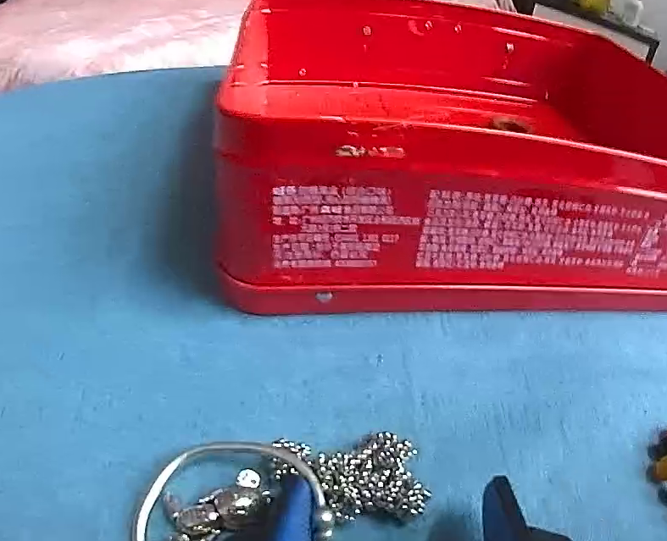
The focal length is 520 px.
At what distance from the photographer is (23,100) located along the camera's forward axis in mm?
336

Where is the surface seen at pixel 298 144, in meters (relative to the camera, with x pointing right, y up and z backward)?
(-0.009, 0.032, -0.131)

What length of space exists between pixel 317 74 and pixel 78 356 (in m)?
0.254

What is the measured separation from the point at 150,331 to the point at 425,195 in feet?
0.307

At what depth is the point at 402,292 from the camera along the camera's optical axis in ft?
0.547

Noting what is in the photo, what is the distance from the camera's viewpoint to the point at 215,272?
183 mm

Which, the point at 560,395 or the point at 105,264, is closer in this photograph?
the point at 560,395

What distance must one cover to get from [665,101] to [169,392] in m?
0.307

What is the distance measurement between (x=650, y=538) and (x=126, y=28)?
82.2cm

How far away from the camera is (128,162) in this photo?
0.807 feet

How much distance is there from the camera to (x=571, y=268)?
0.166 metres

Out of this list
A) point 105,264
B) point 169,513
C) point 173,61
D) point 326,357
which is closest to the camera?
point 169,513

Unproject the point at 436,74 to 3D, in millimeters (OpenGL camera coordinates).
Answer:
(67, 139, -341)

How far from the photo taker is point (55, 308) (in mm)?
165

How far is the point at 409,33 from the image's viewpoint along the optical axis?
0.322 m

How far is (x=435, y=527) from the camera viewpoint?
114 millimetres

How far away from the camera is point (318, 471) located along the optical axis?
12.1cm

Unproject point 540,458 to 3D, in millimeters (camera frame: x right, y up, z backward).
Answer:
(58, -52, -130)

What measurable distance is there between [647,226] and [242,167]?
5.20 inches

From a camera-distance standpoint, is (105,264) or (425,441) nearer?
(425,441)

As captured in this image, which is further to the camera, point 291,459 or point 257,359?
point 257,359

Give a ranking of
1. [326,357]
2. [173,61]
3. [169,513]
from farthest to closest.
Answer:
[173,61], [326,357], [169,513]

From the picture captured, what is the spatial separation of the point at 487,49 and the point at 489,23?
0.066ft
